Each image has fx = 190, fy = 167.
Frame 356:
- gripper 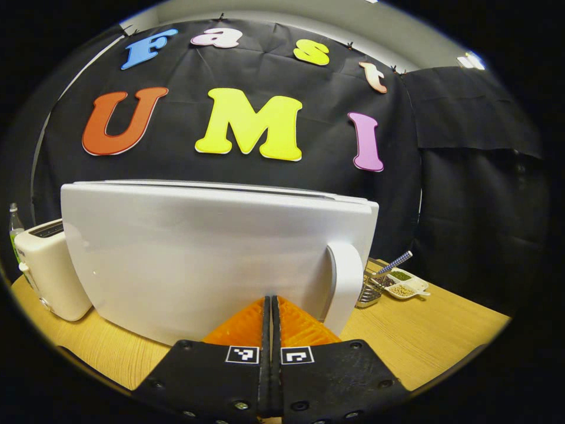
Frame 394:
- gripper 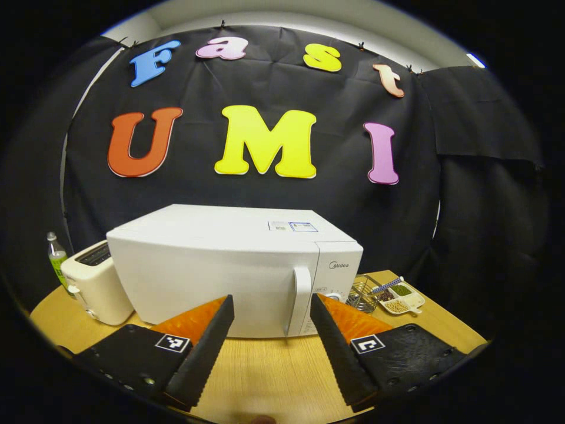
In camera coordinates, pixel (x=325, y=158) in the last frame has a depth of 0.602 meters.
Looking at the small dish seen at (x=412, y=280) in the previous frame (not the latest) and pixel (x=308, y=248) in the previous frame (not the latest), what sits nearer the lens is pixel (x=308, y=248) in the previous frame (not the latest).
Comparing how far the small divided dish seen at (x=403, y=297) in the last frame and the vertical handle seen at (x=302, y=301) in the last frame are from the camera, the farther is the small divided dish.
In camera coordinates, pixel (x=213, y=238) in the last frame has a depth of 0.240 meters.
